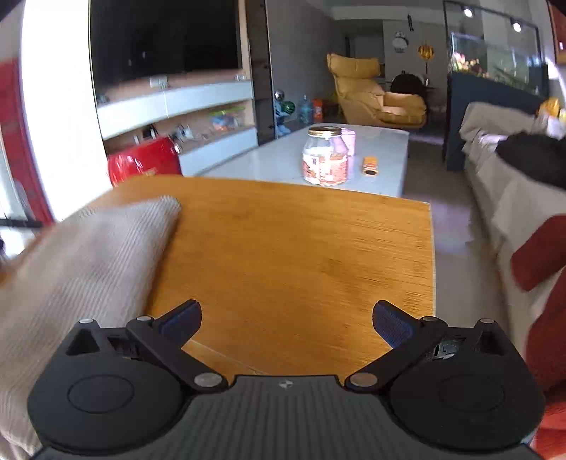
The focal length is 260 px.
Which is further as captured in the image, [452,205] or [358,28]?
[358,28]

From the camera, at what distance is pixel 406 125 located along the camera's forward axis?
1.90 metres

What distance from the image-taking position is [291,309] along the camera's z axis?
182 millimetres

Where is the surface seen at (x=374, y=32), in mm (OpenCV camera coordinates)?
(1988, -4718, 4342)

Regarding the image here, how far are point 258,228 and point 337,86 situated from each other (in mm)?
2467

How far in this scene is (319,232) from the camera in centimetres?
26.3

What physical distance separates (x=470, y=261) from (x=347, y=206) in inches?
39.15

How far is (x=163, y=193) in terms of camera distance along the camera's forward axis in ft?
1.30

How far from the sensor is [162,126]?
76.57 inches

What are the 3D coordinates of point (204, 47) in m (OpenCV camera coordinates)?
(-0.739, -1.732, 1.810)

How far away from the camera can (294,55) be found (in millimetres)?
3311

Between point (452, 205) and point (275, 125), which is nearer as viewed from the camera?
point (452, 205)

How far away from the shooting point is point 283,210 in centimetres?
30.9

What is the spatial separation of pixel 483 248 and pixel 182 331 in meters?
1.35

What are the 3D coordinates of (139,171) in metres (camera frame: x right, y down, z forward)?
(-0.442, -0.210, 0.686)

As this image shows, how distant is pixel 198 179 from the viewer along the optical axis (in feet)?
1.41

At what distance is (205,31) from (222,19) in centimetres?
27.7

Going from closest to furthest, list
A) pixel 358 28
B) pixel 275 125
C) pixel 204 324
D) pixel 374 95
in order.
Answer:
pixel 204 324, pixel 374 95, pixel 275 125, pixel 358 28

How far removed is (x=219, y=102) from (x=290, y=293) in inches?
94.89

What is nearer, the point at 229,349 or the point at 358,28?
the point at 229,349

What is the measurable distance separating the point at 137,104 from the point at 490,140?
227.0cm

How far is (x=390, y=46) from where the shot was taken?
413.8cm

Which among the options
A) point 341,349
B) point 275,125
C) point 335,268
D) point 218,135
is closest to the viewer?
point 341,349
